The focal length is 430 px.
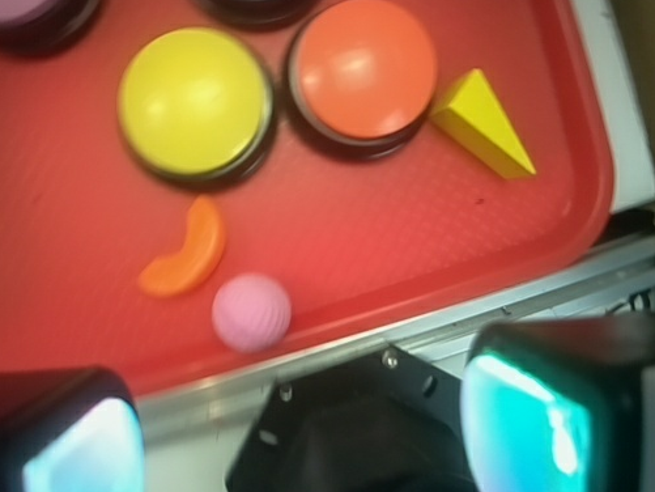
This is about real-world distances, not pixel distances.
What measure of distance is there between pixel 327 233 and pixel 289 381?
0.085 meters

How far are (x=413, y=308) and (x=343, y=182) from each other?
0.271ft

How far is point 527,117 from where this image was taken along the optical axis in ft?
0.879

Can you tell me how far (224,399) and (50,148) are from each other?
17.3 cm

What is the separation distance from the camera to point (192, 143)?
0.208 metres

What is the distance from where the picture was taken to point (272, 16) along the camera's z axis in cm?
23.5

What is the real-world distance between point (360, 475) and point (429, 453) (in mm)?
33

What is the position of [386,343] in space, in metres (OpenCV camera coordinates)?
(0.033, 0.055, 0.246)

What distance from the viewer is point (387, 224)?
257 millimetres

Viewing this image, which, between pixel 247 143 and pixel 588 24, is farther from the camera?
pixel 588 24

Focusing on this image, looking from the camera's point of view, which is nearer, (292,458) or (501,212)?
(292,458)

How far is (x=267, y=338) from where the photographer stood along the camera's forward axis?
21.8cm

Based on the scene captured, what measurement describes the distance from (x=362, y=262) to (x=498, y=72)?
14.4 cm

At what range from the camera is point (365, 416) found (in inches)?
8.64

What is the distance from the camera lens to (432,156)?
25.9cm

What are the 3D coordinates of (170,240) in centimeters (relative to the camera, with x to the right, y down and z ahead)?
(-8.9, -0.3, 24.0)

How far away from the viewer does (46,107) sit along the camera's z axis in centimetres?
22.8

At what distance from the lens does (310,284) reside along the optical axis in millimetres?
252

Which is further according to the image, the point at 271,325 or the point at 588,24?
the point at 588,24

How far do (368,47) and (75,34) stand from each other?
0.166m

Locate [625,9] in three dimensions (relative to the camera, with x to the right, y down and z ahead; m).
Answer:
(0.201, -0.158, 0.275)
